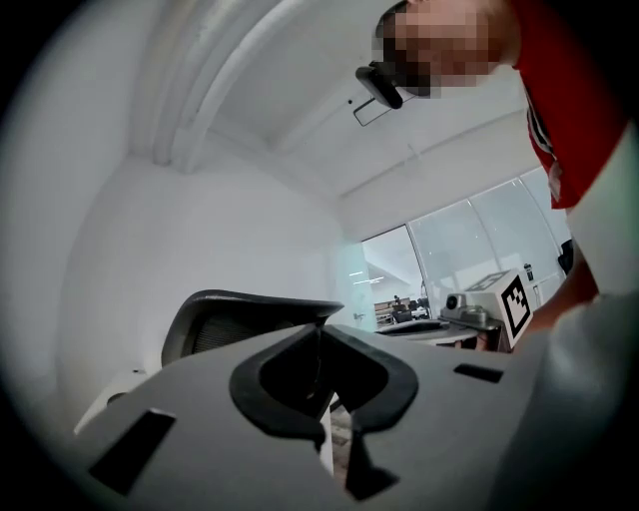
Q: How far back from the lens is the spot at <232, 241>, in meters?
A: The camera is separated from the spot at <232, 241> by 1.206 meters.
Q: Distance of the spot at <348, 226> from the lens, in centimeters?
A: The distance between the lens and the spot at <348, 226> is 285.0 centimeters.
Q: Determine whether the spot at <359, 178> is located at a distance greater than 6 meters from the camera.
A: no
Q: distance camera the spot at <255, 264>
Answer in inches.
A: The spot at <255, 264> sits 51.5 inches from the camera.
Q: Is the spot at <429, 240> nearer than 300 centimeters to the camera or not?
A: yes
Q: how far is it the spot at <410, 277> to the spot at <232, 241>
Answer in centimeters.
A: The segment joining the spot at <410, 277> and the spot at <232, 241> has a length of 275.0 centimeters.
